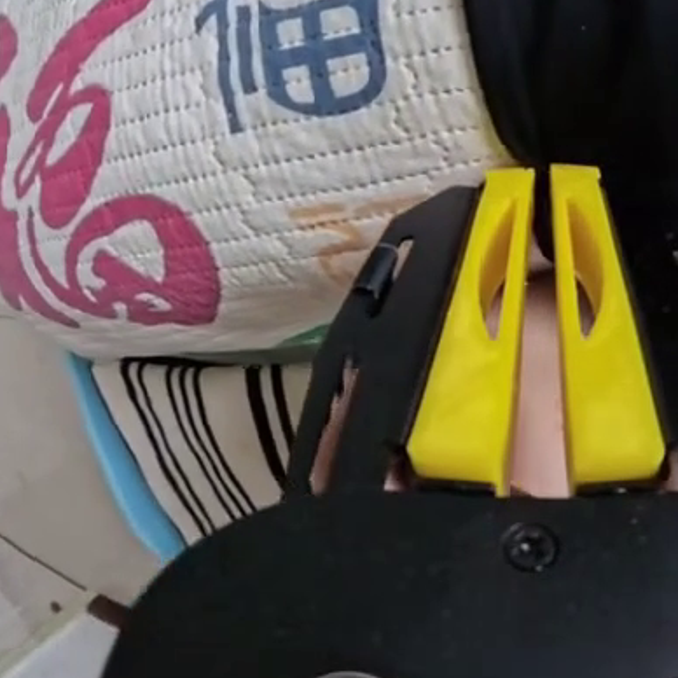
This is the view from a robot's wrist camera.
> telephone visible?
no
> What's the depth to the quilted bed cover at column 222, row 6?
I'd estimate 29.4 cm.
